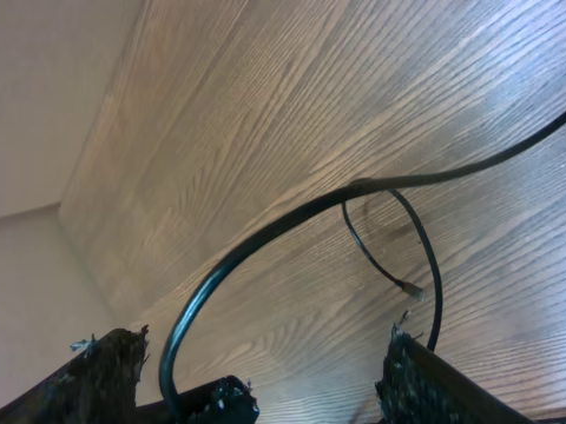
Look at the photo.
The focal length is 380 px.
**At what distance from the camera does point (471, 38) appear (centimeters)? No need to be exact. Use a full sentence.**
In camera coordinates, point (471, 38) has a depth of 35 centimeters.

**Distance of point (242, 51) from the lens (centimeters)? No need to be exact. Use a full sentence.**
The distance between the lens and point (242, 51) is 50 centimeters.

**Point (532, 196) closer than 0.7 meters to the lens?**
Yes.

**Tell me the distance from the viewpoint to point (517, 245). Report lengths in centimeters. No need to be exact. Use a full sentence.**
Point (517, 245) is at a depth of 38 centimeters.

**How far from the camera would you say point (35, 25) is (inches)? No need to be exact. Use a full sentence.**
Relative to the camera, point (35, 25) sits at a depth of 20 inches.

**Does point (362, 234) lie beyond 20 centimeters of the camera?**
Yes.

